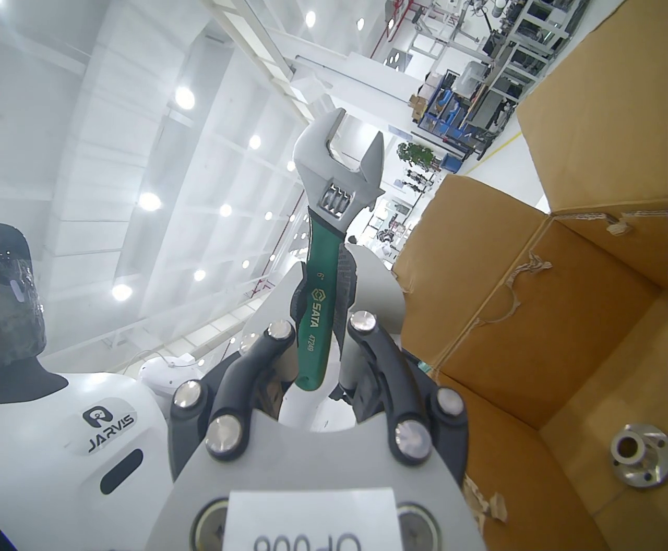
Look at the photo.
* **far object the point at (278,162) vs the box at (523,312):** point at (278,162)
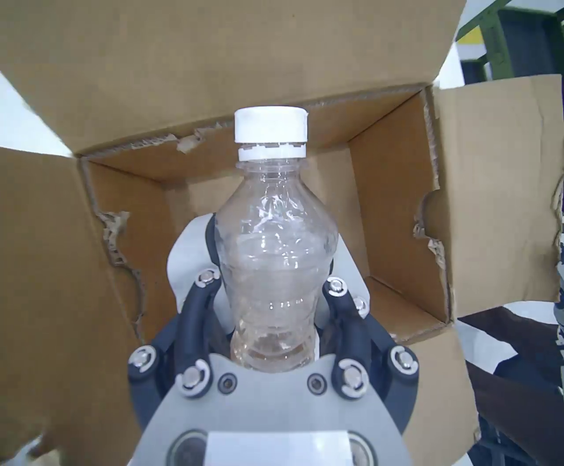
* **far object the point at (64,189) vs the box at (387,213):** box at (387,213)
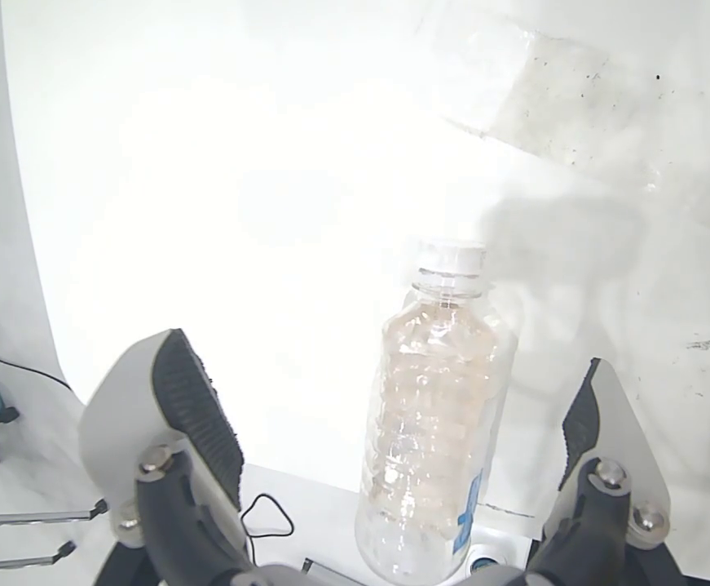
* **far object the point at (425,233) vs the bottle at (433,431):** point at (425,233)
